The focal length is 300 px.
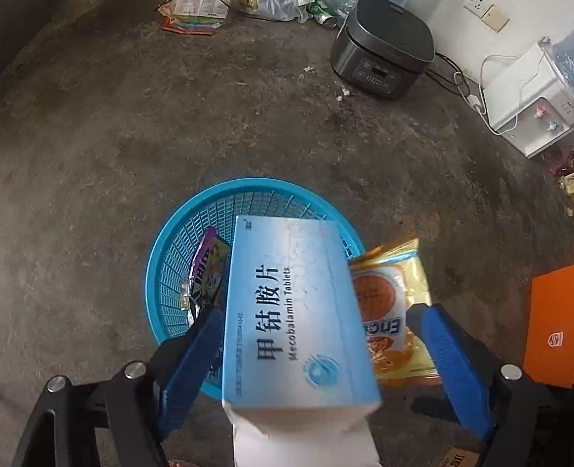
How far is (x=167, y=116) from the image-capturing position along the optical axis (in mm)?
584

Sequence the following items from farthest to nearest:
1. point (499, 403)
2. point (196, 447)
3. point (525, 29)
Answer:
point (525, 29)
point (196, 447)
point (499, 403)

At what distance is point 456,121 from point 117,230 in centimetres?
100.2

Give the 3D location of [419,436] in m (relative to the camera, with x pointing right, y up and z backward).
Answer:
(0.274, -0.442, -0.502)

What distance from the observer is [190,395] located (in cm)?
8.0

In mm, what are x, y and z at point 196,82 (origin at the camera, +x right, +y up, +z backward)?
(-221, 350, -629)

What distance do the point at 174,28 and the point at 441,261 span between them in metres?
0.938

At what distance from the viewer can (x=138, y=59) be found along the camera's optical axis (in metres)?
0.612

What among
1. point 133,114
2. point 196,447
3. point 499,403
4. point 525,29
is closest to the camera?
point 499,403

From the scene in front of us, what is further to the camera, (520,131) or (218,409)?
(520,131)

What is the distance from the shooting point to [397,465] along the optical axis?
0.470 meters

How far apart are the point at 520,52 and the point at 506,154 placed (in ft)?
1.491

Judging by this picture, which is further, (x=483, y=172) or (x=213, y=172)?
(x=483, y=172)

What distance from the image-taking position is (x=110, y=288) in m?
0.456

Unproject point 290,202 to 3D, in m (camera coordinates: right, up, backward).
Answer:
(0.004, 0.037, -0.362)

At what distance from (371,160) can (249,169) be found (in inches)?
11.44

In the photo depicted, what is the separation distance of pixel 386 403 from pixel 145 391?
582 mm

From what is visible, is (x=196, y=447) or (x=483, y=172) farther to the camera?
(x=483, y=172)

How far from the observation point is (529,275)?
72.3cm

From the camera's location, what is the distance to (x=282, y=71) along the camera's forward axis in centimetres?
70.4

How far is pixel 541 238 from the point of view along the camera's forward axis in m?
0.801

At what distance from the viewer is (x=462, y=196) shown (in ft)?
2.399

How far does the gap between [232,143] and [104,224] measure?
11.89 inches
